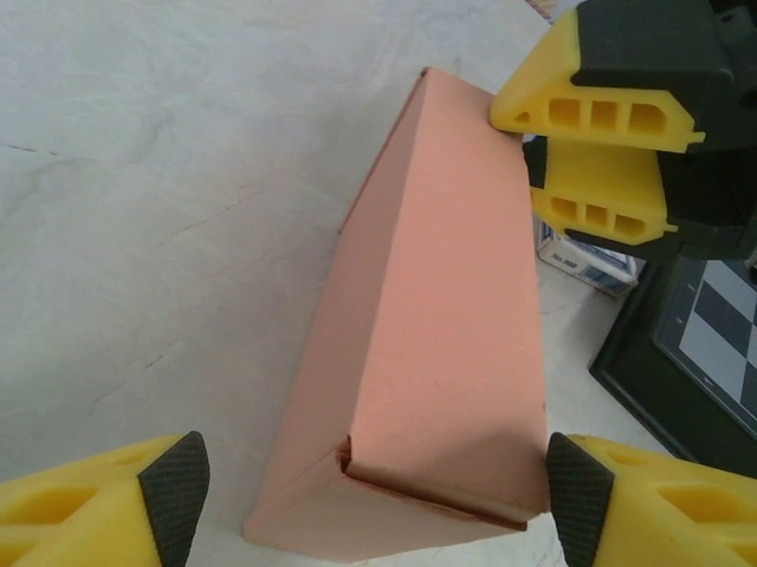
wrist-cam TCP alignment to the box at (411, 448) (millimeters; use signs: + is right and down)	6, -8
